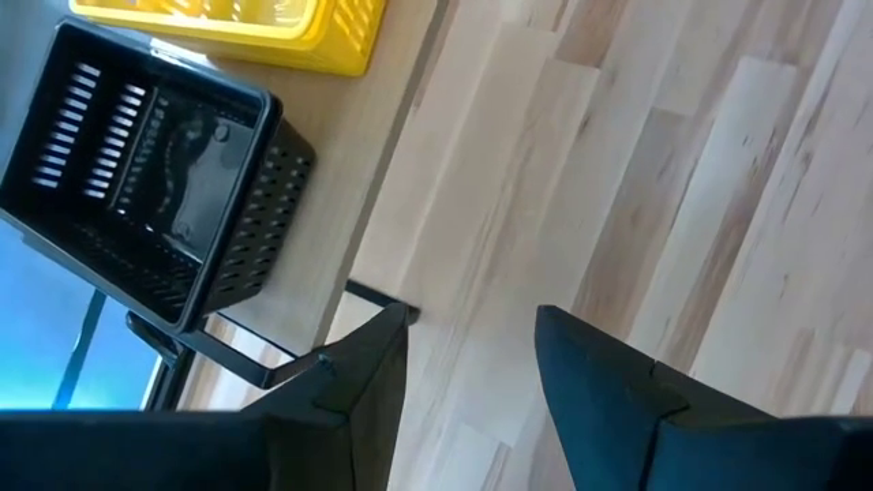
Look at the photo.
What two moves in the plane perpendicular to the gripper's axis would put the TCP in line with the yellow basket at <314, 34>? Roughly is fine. left: 6 centimetres, up: 8 centimetres
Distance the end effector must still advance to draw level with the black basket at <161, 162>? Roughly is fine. 19 centimetres
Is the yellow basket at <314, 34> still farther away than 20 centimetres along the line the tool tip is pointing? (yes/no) no
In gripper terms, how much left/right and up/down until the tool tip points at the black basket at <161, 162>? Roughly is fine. left: 19 centimetres, up: 1 centimetre
